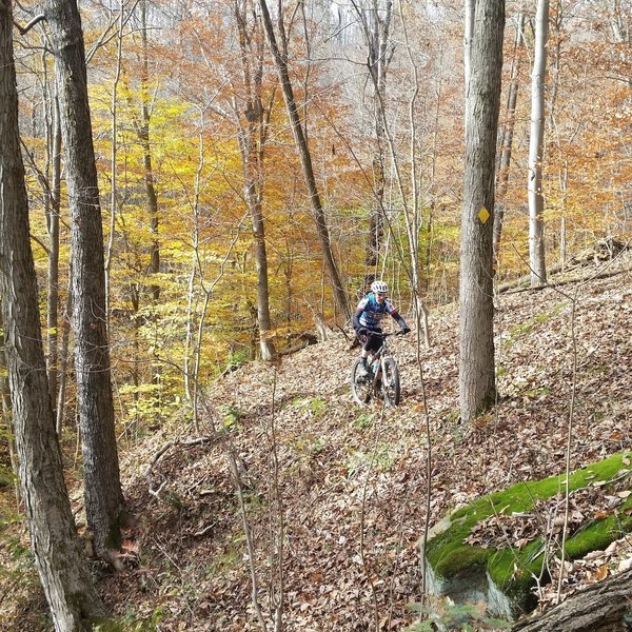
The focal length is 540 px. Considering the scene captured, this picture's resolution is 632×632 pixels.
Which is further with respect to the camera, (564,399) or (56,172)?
(56,172)

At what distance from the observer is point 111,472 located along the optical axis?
8.21 m

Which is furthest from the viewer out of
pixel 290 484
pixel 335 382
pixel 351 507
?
pixel 335 382

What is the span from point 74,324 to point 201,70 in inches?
330

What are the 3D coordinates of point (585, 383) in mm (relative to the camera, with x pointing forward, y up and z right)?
(6875, -859, 3403)

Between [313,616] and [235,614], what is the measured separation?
47.5 inches

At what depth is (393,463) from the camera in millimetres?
7121

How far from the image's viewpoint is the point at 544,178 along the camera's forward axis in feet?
55.3

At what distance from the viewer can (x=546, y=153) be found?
53.0ft

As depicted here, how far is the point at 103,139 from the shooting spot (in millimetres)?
14656

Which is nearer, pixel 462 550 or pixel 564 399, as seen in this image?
pixel 462 550

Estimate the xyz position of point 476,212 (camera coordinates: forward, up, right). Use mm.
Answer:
(6430, 1227, 1899)

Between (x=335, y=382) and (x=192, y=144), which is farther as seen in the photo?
(x=192, y=144)

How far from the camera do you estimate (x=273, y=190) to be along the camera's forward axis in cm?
1473

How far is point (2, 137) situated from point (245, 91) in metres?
9.11

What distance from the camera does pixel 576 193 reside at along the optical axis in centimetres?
1312

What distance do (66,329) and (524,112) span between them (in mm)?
16074

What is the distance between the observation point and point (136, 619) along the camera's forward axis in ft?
22.1

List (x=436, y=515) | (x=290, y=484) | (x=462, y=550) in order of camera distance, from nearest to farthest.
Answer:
(x=462, y=550)
(x=436, y=515)
(x=290, y=484)

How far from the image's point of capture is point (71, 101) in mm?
7379

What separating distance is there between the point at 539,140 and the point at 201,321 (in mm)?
8263

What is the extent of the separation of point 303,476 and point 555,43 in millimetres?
13890

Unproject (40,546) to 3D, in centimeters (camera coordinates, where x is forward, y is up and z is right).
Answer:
(625, -265, -317)
